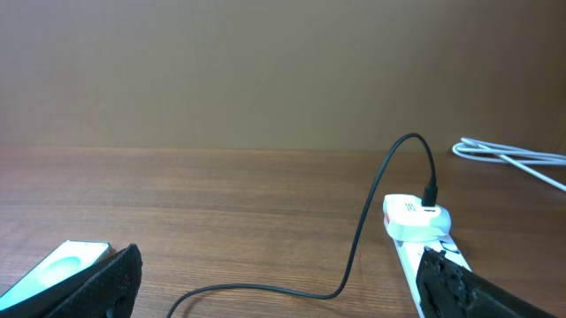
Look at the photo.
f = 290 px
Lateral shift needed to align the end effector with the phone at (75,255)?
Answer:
25.0 centimeters left
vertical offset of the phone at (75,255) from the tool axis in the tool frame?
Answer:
18.0 centimeters down
